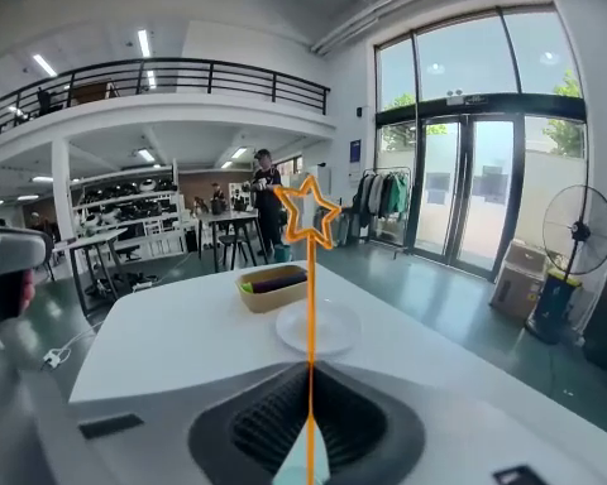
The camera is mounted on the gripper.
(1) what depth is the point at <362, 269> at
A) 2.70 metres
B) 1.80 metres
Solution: A
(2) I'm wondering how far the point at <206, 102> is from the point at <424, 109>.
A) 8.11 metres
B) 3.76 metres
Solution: B
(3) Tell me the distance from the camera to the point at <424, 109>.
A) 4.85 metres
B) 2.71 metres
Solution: B
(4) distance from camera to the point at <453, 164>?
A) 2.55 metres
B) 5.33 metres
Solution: A
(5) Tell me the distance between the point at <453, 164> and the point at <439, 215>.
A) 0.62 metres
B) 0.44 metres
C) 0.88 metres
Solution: C
